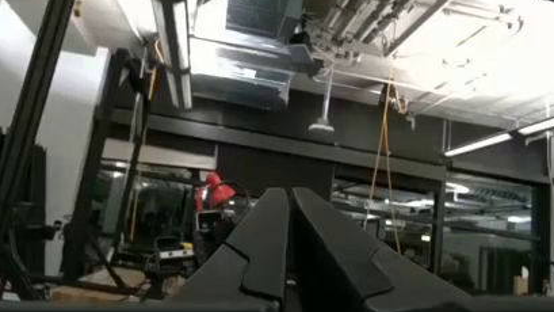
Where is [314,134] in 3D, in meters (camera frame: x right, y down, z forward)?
(0.405, -0.230, 4.841)

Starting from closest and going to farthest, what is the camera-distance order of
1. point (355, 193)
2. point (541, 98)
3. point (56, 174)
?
point (56, 174) < point (541, 98) < point (355, 193)

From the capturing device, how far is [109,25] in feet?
12.151

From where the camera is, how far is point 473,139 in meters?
5.012

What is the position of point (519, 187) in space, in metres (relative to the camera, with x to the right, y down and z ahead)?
(2.668, 0.348, 5.014)

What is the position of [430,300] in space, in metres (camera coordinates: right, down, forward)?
(0.019, 0.018, 0.057)

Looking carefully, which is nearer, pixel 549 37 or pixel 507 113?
pixel 549 37

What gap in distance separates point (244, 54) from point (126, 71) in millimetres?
1070

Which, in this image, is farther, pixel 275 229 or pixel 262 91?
pixel 262 91

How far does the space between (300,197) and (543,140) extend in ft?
18.773

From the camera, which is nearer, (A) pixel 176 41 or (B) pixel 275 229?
(B) pixel 275 229

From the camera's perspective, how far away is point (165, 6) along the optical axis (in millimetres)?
2962

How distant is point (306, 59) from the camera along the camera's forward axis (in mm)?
3824

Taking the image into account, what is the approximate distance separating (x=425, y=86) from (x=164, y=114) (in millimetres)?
2632

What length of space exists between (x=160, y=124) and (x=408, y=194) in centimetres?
274.8

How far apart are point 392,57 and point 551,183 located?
240.6 centimetres

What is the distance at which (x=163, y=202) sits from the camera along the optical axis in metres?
4.276

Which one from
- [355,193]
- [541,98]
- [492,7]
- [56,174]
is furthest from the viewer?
[355,193]

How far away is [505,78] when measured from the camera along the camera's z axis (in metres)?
3.938

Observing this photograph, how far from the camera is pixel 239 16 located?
10.972ft

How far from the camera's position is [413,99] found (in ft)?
15.052

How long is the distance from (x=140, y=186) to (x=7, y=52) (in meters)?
1.648

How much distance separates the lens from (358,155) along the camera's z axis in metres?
4.851
